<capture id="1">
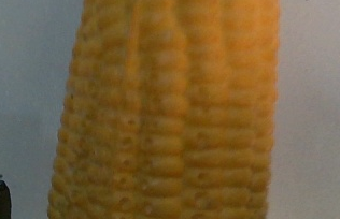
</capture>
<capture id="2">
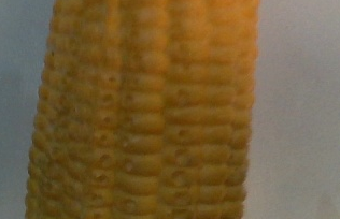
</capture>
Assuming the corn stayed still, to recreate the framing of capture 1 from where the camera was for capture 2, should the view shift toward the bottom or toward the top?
toward the top
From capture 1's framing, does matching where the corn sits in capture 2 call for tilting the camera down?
yes
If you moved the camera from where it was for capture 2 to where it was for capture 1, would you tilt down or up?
up
